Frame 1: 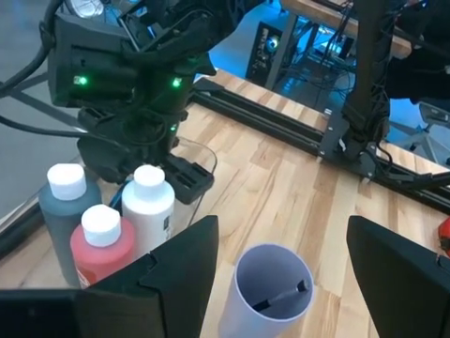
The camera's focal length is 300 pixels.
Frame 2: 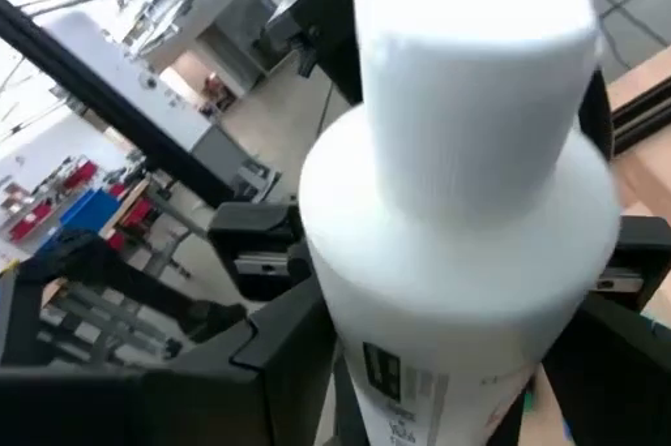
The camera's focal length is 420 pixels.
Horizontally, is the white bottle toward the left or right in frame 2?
right

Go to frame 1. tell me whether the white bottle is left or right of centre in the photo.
left

